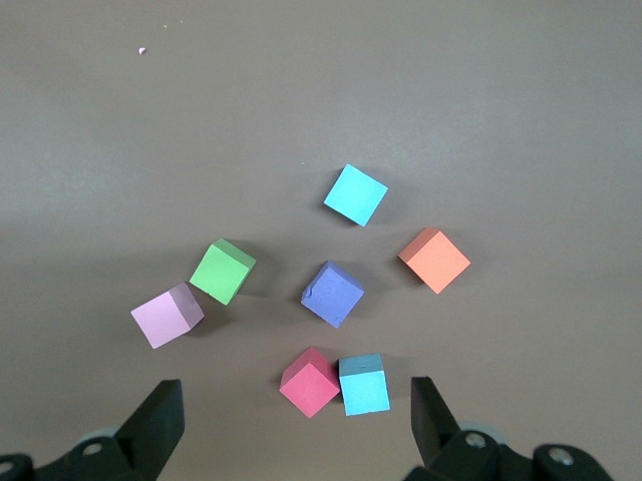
Q1. Sliding the pink block at column 173, row 313 away from the light blue block at column 355, row 195? Push it left or right, as the camera sees it?
[A] left [B] right
A1. [A]

Q2. If the light blue block at column 355, row 195 is handed over to where the green block at column 222, row 273 sits, which way does it travel in the image, left or right?
[A] right [B] left
A2. [B]

Q3. If a divider is placed between the purple block at column 333, row 293 and the pink block at column 173, row 313, on which side of it in the image does the pink block at column 173, row 313 end up, left or right?
[A] left [B] right
A3. [A]

Q4. If the gripper moved sideways into the green block at column 222, row 273, which side of the gripper, left or right, would trail behind the contact, as the camera sees it?
[A] left [B] right
A4. [B]

